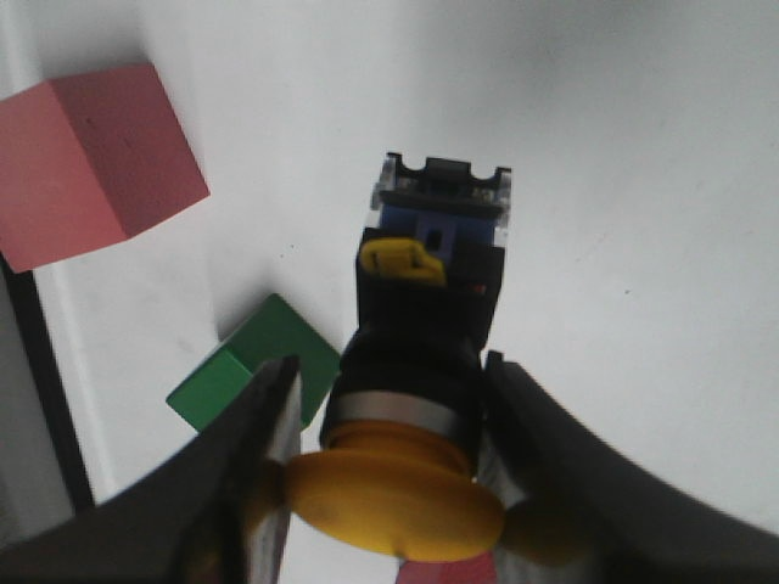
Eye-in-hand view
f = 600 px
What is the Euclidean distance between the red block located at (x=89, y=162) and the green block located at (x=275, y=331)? About 10.3cm apart.
